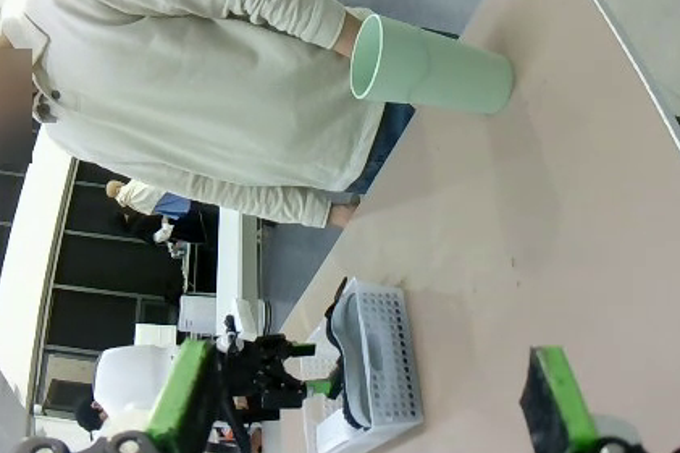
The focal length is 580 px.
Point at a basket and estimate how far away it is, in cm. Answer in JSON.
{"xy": [388, 376], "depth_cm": 70.0}
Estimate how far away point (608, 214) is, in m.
0.444
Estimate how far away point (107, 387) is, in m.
0.754
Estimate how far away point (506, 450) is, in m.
0.516
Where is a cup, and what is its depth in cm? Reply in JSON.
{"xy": [433, 73], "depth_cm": 56.2}
